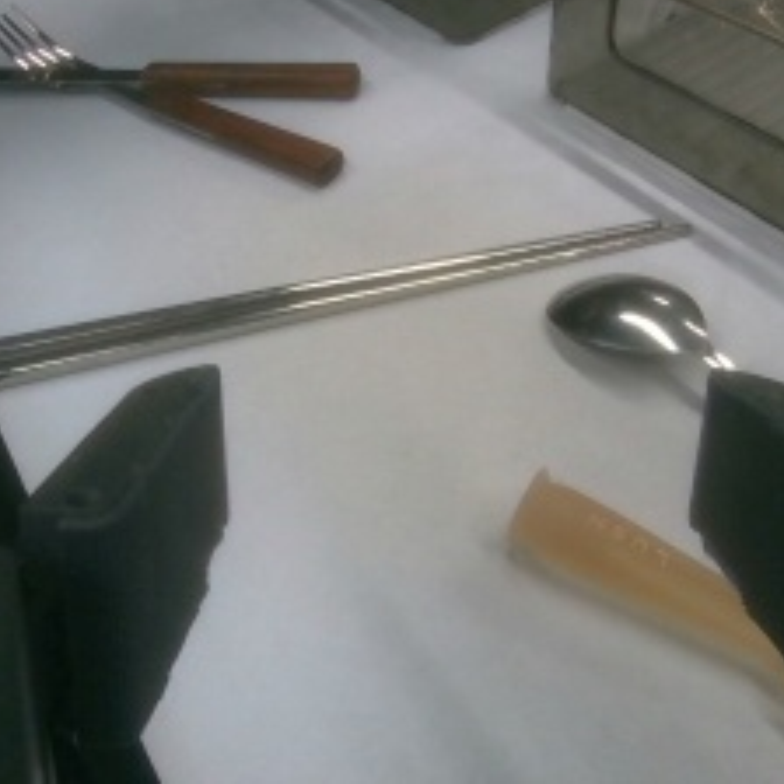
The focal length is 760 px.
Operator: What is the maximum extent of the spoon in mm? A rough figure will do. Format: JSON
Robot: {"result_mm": 45}
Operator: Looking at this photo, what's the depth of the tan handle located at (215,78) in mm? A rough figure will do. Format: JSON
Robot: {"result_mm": 333}
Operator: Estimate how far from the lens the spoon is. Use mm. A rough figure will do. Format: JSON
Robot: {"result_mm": 230}
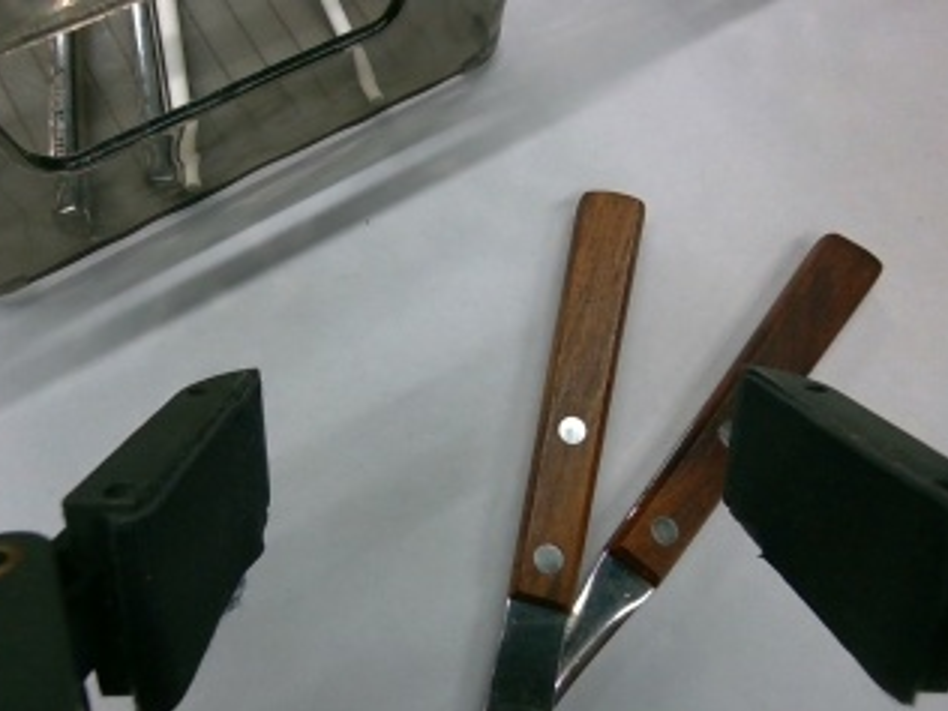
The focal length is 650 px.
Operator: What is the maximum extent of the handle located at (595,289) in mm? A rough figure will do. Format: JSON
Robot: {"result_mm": 95}
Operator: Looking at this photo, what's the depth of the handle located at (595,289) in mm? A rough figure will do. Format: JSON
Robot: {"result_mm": 152}
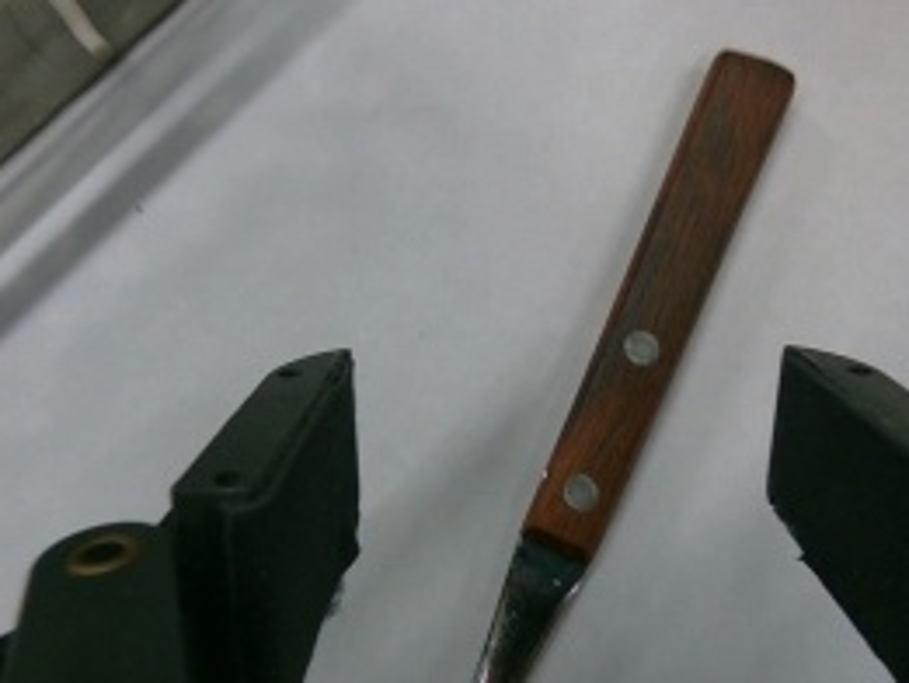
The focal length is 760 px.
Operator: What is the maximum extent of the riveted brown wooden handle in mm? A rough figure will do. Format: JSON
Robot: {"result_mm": 95}
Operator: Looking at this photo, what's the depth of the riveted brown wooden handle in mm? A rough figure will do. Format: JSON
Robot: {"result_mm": 139}
